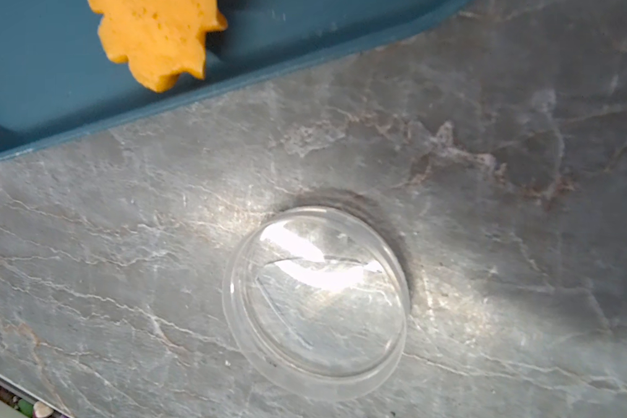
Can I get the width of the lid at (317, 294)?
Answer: Something like 68 millimeters.
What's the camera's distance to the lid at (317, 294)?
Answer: The depth is 149 millimeters.
